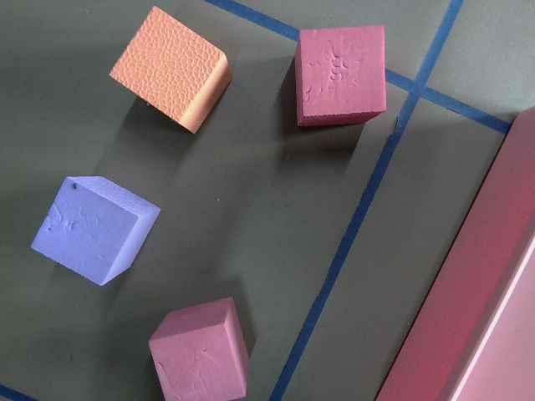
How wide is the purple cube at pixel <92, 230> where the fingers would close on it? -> About 77 mm across.
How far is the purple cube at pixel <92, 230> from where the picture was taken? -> The depth is 283 mm.
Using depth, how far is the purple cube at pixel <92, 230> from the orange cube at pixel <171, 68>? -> Estimated: 131 mm.
